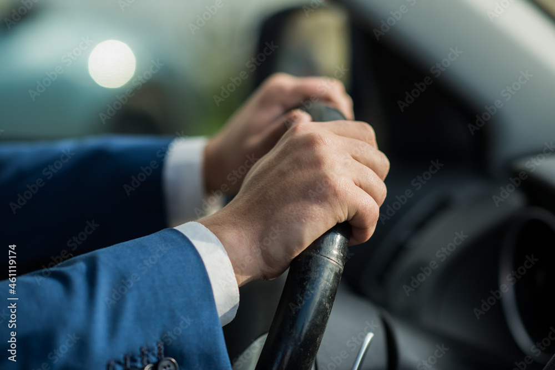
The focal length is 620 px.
[request] From the camera's point of view, is the point at 201,269 more than 900 mm away?
[reply] no
[request] The white shirt cuff seen at 215,268 — depth (millimetres)?
[reply] 459 mm
[request] how far between the point at 96,272 and the white shirt cuff seen at 215,268
Report lengths in millimetres.
[reply] 85 mm
[request] If I'm looking through this camera, how far away is the point at 324,141 (millimetres)?
[reply] 491 mm
